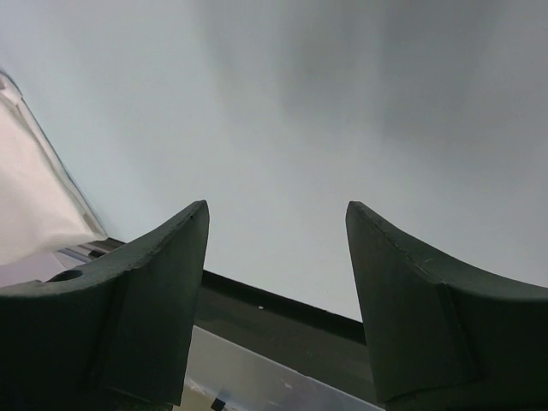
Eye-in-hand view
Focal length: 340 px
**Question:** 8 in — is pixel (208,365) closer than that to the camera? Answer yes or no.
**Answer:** no

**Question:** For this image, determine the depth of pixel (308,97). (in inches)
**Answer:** Pixel (308,97) sits about 8 in away.

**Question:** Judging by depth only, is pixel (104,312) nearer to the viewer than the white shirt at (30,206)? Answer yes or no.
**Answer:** yes

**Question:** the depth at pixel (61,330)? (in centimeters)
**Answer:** Around 5 cm.

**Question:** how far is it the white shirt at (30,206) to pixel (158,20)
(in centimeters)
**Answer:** Best guess: 37 cm.

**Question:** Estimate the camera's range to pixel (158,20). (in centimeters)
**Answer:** It's roughly 21 cm from the lens.

